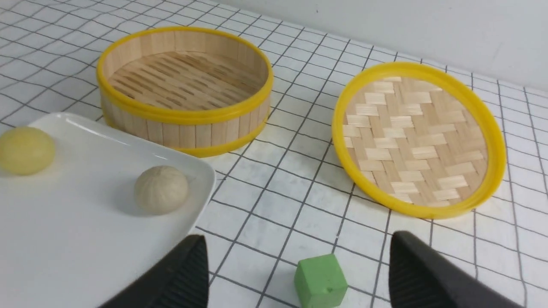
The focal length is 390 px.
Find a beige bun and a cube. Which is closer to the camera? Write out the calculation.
Beige bun: at (161, 189), depth ≈ 38.1 cm
Cube: at (320, 279), depth ≈ 33.3 cm
Depths: 33.3 < 38.1
Answer: cube
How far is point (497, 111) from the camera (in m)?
0.653
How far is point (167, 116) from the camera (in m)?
0.434
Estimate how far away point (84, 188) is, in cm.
41.4
